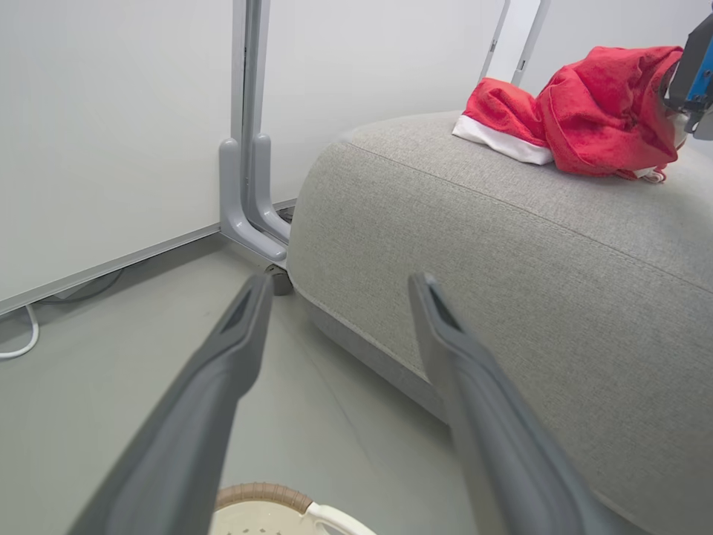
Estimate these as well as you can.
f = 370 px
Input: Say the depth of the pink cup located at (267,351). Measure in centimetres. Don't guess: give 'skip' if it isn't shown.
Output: skip
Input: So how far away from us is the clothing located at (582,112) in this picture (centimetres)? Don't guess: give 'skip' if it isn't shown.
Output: Approximately 33.5 centimeters
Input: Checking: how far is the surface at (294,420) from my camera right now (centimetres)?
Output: Approximately 48.7 centimeters
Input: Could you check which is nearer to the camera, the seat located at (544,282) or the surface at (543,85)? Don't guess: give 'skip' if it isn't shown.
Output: The seat located at (544,282)
